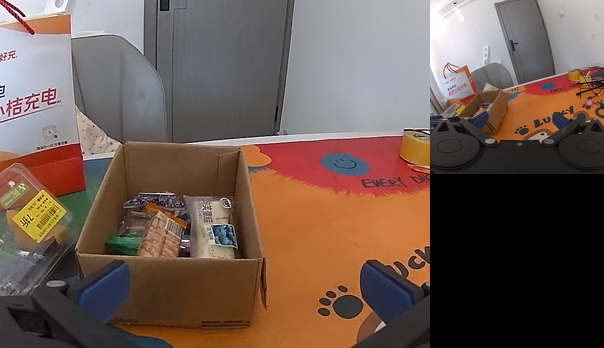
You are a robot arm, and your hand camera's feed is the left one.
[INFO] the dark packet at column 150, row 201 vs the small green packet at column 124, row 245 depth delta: 5.2 centimetres
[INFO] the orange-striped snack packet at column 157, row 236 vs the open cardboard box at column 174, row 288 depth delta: 6.1 centimetres
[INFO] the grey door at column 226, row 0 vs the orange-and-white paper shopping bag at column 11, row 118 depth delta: 140.6 centimetres
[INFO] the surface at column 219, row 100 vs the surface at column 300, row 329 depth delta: 179.8 centimetres
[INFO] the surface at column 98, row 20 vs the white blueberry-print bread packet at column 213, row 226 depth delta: 134.8 centimetres
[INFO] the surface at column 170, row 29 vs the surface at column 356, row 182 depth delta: 126.7 centimetres
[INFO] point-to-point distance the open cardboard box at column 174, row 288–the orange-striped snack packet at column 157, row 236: 7.2 centimetres
